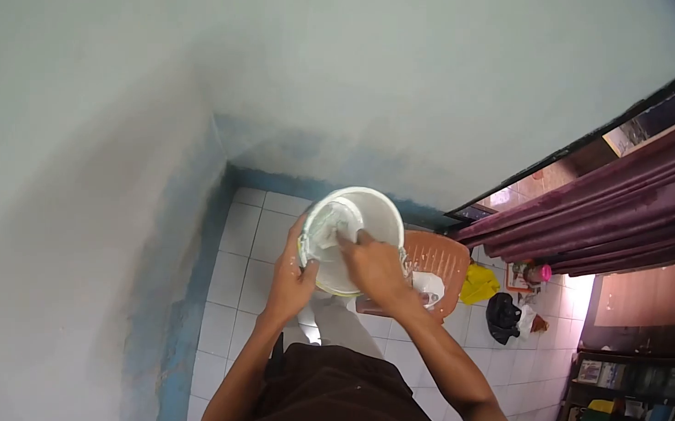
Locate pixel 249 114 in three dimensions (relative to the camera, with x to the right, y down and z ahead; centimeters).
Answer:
(-29.4, -33.5, 89.8)

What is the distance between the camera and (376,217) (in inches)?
20.70

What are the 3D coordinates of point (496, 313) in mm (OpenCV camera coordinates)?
(1059, 638, 1553)

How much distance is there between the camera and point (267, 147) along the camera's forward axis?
1.104 m

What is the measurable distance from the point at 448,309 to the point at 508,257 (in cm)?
77.7

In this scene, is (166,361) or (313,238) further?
(166,361)

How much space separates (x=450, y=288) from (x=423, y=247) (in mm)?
244

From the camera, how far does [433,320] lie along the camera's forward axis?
38.4cm

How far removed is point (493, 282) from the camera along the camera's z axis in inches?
58.89

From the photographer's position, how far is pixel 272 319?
38.1 centimetres

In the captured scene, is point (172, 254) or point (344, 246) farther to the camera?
point (172, 254)

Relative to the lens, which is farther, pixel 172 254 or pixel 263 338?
pixel 172 254

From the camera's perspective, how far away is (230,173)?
1.321 meters

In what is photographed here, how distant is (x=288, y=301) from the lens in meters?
0.391

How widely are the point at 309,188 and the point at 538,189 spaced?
2.040 metres

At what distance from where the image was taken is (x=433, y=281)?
3.900ft

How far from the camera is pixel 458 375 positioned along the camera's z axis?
33.9cm

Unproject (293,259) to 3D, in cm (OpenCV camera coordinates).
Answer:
(-6.5, 7.2, 40.8)

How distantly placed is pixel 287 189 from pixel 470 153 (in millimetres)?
975

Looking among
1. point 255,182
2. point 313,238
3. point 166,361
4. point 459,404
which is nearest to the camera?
point 459,404

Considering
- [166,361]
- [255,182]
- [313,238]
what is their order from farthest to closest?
[255,182] → [166,361] → [313,238]

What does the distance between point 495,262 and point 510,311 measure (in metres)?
0.360

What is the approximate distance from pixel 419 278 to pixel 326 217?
829 millimetres
